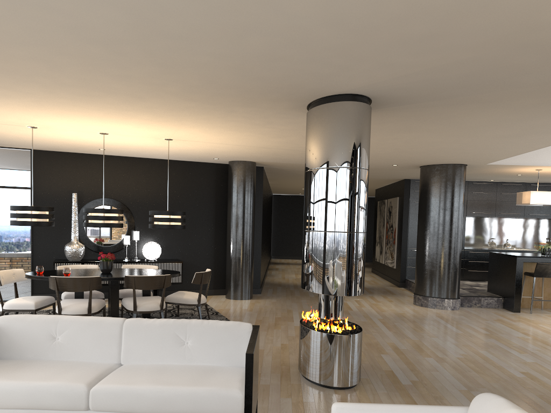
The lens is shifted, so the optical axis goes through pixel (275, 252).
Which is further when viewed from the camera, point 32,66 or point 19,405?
point 32,66

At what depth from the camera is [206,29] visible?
2.94 metres

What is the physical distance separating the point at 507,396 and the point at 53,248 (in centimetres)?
772

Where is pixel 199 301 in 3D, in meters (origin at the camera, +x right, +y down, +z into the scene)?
(-1.12, 0.74, 7.01)

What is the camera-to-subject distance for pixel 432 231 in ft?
29.6

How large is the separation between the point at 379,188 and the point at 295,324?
873 cm

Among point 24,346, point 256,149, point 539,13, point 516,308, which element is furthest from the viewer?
point 516,308

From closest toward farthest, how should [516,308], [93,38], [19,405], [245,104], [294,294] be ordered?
[19,405], [93,38], [245,104], [516,308], [294,294]

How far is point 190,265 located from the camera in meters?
9.68

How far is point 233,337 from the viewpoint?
11.5 feet

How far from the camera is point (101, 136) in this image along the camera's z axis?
696cm

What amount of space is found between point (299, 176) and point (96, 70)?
27.5ft

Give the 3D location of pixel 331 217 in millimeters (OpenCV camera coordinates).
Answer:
(520, -319, 4392)

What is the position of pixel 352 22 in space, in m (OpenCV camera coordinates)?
(0.45, -1.34, 2.78)

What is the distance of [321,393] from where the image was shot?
14.3ft

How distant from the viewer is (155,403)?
292 cm

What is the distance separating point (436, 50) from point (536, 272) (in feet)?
22.8

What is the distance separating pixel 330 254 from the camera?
4411 mm

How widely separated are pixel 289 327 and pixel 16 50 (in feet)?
16.2

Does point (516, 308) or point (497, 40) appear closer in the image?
point (497, 40)

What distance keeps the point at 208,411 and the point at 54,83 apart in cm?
320

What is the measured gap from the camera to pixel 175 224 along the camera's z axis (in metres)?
6.94

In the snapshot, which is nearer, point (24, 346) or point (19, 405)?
point (19, 405)
